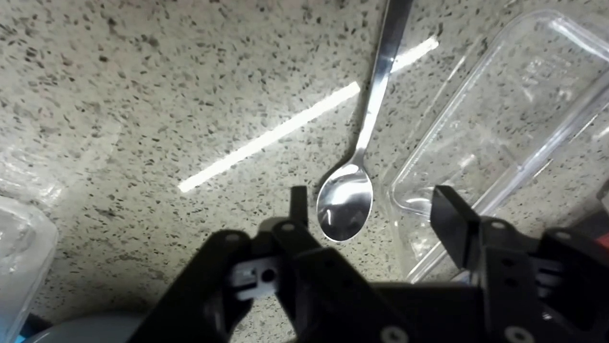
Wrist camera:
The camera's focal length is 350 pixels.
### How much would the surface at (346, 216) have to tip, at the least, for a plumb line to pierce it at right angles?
About 5°

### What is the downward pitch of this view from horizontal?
About 50°

